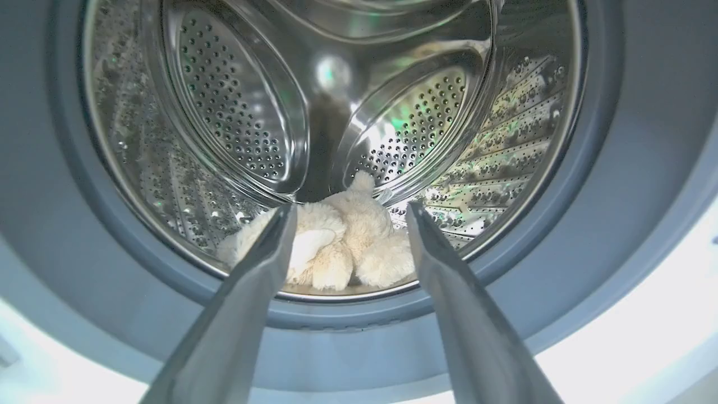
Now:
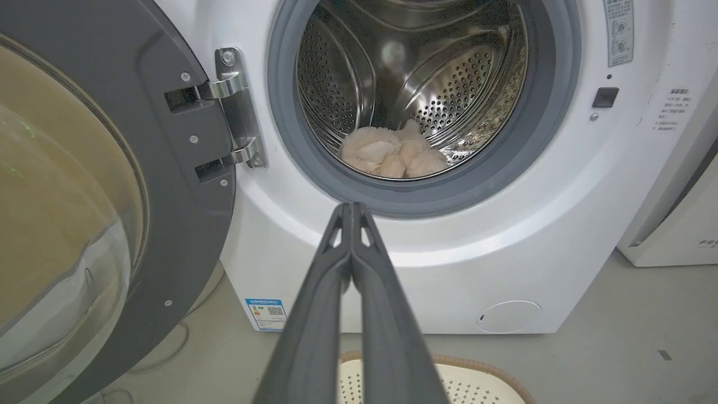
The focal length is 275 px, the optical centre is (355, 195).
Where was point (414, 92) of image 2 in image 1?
[365, 127]
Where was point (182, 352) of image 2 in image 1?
out of view
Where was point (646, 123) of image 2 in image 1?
out of view
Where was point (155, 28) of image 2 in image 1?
out of view
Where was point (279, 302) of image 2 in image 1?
out of view
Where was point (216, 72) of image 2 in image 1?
out of view
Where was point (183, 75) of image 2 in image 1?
out of view
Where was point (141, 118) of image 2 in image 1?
out of view
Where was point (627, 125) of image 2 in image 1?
out of view
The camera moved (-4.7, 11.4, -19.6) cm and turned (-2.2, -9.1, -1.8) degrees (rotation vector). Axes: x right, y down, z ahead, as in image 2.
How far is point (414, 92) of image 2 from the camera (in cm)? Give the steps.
Match in image 1: (365, 127)
Lens distortion: small
Without the rotation = (365, 127) rotated by (2.2, 9.1, 1.8) degrees = (412, 115)
Disparity in y = 115 - 92 = 23 px
Pixels from centre = 115 - 195 = -80 px
Depth = (focal length * move down - pixels from centre * move ahead) / disparity = (275 * 11.4 - (-80) * (-19.6)) / 23 = (3135 - 1568) / 23 = 1567 / 23 = 68.1 cm
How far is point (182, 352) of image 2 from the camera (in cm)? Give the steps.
Match in image 1: out of view, so can't triangulate
Depth ~ 56.5 cm
